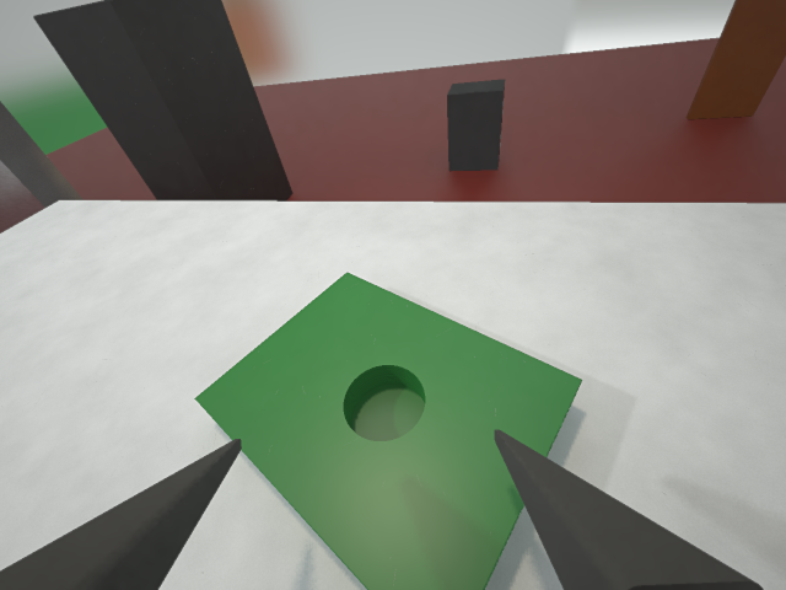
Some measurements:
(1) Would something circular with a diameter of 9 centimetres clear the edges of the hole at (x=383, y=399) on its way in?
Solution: nope
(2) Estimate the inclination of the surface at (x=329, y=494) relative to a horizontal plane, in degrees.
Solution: 0 deg
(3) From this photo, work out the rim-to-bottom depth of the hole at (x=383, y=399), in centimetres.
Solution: 2 centimetres
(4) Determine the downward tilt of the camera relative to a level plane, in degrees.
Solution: 43 deg
